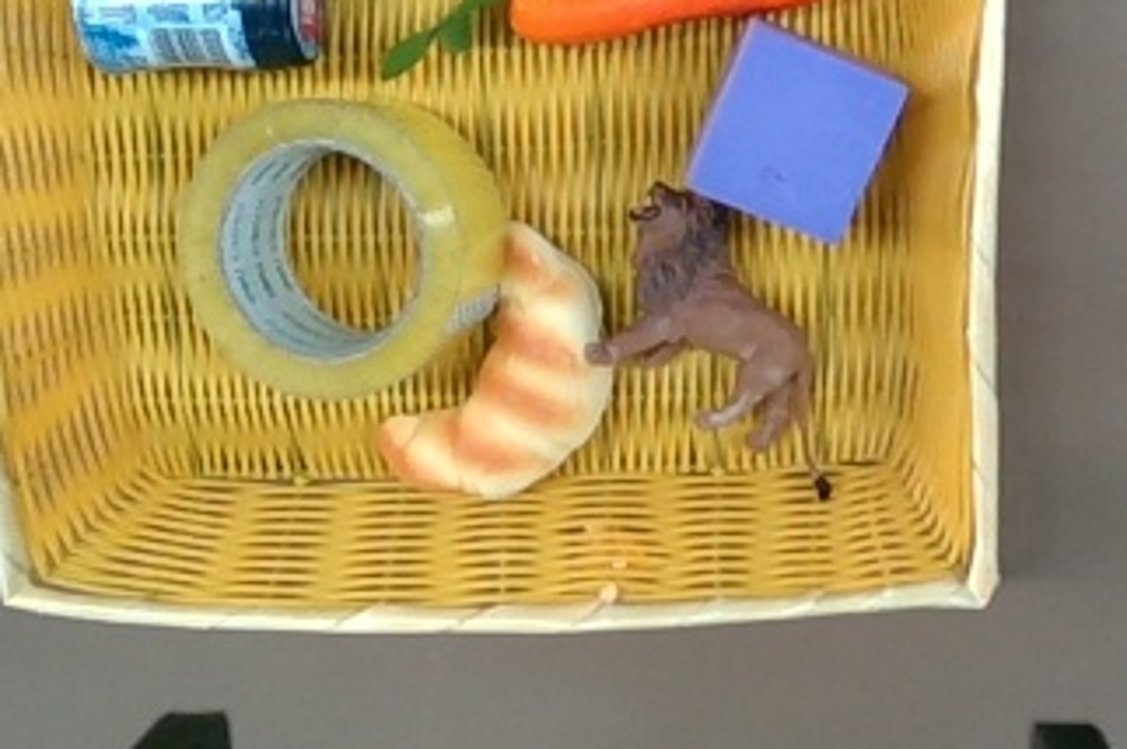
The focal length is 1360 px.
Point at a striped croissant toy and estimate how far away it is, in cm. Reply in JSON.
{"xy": [533, 411], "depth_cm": 53.1}
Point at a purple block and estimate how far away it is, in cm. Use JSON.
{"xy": [799, 124], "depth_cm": 47.5}
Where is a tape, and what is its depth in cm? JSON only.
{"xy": [253, 306], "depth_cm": 50.8}
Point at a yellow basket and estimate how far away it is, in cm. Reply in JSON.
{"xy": [159, 491], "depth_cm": 56.8}
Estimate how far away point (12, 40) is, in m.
0.505
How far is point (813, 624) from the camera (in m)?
0.583
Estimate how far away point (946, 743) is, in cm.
59.4
